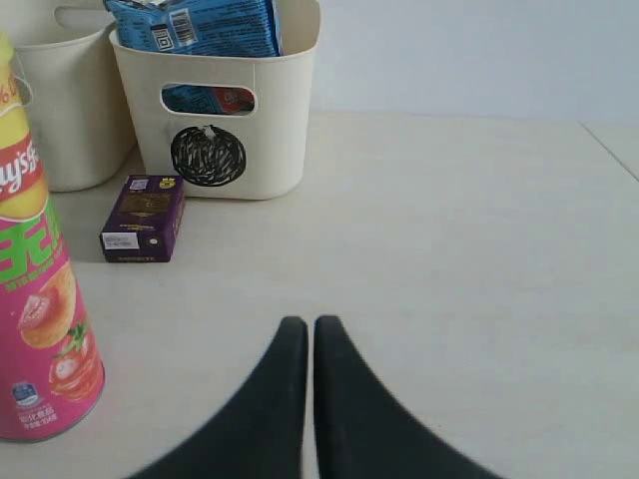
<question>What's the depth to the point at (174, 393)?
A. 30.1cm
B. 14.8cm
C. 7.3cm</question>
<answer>A</answer>
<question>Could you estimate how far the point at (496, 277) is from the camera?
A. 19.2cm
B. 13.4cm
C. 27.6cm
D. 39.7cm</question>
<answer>D</answer>
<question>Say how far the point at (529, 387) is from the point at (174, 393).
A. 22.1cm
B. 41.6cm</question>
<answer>A</answer>
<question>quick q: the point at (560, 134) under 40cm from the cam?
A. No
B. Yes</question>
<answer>A</answer>
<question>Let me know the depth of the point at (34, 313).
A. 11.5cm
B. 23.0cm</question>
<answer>B</answer>
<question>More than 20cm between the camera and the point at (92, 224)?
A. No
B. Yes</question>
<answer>B</answer>
